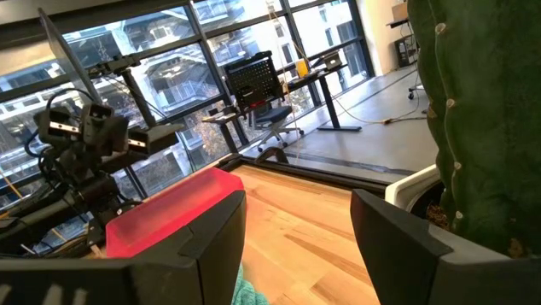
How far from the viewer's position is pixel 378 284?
84 millimetres

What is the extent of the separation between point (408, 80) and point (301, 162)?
9.943 ft

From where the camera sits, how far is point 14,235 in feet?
2.79

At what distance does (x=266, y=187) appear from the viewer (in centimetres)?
60.2

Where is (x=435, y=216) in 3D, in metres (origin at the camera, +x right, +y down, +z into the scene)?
(0.119, 0.046, 0.198)

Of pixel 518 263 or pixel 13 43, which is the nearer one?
pixel 518 263

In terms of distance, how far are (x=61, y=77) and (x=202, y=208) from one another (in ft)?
10.65

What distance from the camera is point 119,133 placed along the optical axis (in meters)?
0.54

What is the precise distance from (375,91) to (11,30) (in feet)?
16.06

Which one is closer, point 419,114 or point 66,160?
point 66,160

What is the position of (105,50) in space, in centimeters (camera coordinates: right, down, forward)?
(-197.8, -121.5, 332.2)

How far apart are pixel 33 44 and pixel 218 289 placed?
3.75m

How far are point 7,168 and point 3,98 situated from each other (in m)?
0.72

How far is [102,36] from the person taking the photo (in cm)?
328.8

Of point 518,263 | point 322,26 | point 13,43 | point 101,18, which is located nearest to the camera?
point 518,263

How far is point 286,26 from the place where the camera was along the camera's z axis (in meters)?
4.63

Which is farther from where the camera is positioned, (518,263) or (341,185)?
(341,185)

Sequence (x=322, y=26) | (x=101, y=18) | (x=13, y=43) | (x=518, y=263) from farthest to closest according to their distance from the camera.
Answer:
(x=322, y=26)
(x=101, y=18)
(x=13, y=43)
(x=518, y=263)

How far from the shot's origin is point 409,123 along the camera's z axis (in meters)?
3.19

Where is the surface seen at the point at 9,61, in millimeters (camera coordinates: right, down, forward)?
(-2537, -887, 2711)

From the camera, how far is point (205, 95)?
402.9 centimetres

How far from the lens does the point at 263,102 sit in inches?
106.37

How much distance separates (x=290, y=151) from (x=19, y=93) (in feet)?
9.88
